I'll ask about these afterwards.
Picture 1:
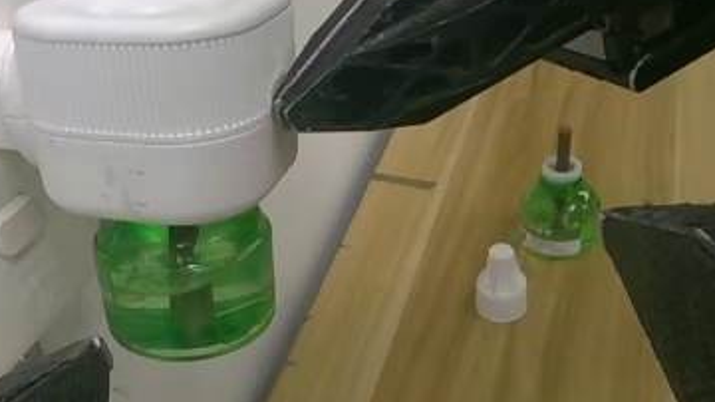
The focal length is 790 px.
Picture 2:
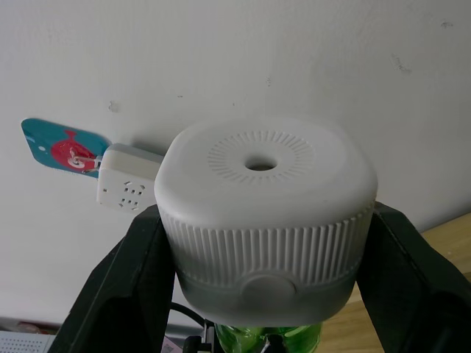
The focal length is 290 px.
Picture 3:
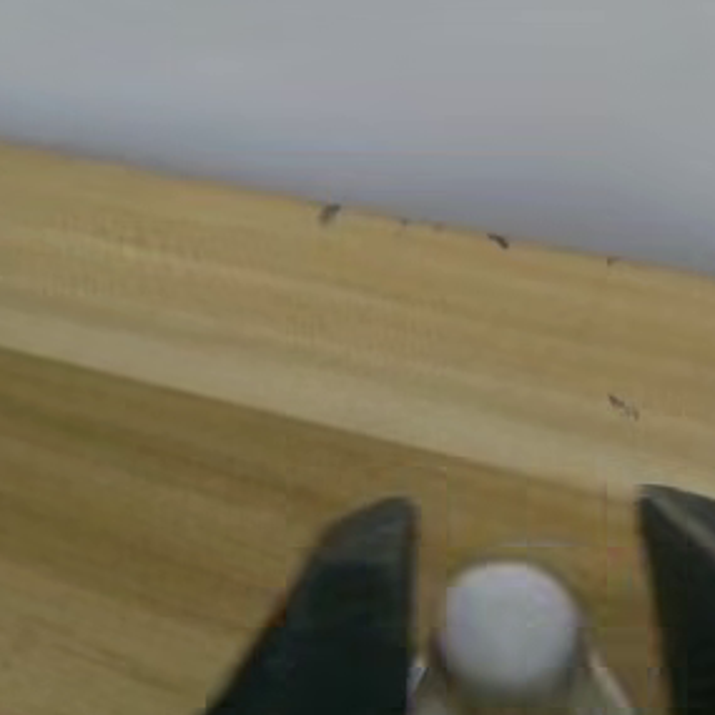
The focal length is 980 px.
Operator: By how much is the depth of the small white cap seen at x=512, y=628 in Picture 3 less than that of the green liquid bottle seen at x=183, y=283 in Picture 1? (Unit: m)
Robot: 0.081
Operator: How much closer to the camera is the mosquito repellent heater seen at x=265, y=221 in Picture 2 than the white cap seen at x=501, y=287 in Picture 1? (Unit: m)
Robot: 0.358
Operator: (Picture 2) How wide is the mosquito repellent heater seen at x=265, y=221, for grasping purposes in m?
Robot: 0.051
